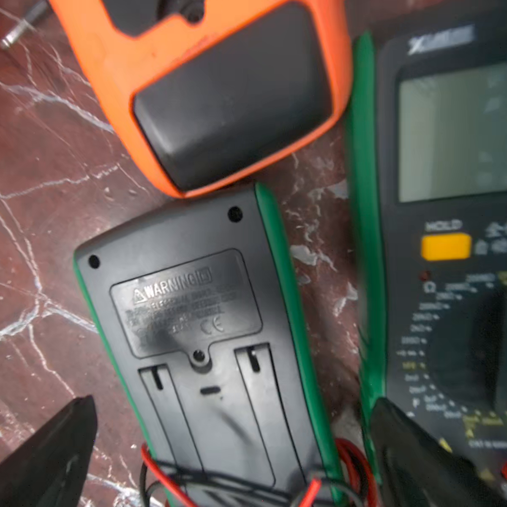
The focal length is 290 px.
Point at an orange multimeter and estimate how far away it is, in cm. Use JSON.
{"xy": [219, 80], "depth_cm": 8.0}
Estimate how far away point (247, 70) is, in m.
0.08
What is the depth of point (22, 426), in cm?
18.6
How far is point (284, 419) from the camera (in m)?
0.11
